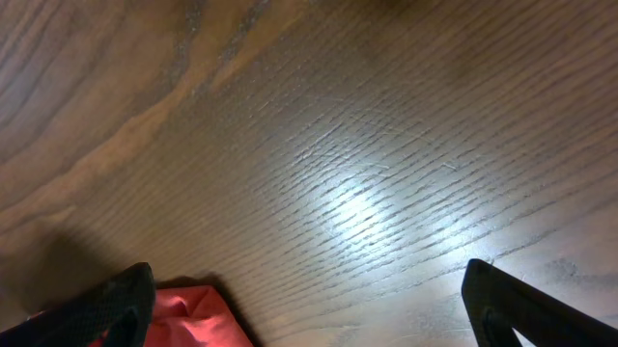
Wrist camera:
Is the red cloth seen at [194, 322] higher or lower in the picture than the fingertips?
lower

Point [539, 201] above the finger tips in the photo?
yes

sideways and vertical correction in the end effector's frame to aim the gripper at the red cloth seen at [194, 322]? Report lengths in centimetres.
7.9 centimeters left, then 11.6 centimeters down

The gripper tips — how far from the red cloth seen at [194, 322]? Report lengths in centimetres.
16.2 centimeters

